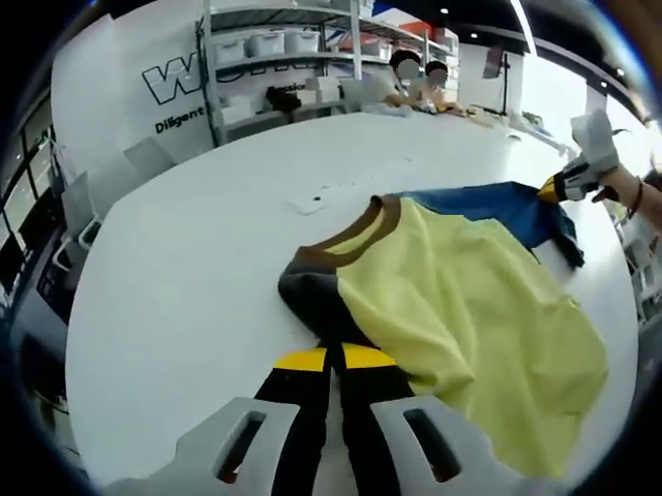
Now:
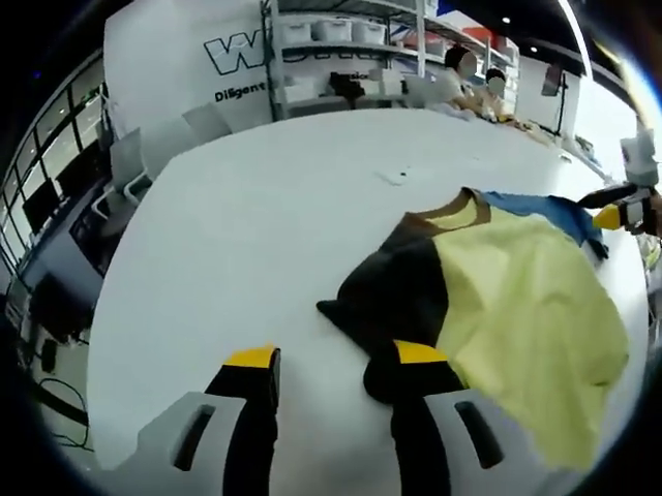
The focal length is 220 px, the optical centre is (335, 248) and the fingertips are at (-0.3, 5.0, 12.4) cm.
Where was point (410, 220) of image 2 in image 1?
[305, 255]
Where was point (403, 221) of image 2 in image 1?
[297, 258]
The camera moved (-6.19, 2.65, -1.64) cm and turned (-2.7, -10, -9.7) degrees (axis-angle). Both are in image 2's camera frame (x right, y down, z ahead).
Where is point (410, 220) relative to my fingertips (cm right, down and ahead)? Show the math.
Same point in image 1: (305, 255)
Lens distortion: small
Without the rotation = (305, 255) rotated by (2.7, 10, 9.7) degrees = (344, 243)
Parallax in x = 344 - 410 = -66 px
Pixels from centre = 344 - 335 = 9 px
Depth = (focal length × move right - pixels from centre × move ahead) / parallax = (220 × (-6.19) - 9 × (-1.64)) / (-66) = (-1361.8 - (-14.76)) / (-66) = -1347.04 / (-66) = 20.4 cm
Right of the camera ≈ 7.3 cm
Down from the camera ≈ -2.7 cm
Offset = (right, down, depth) - fingertips = (7.3, -2.7, 20.4) - (-0.3, 5.0, 12.4) = (7.6, -7.7, 8.0) cm
Is that point where the fingertips would close? no
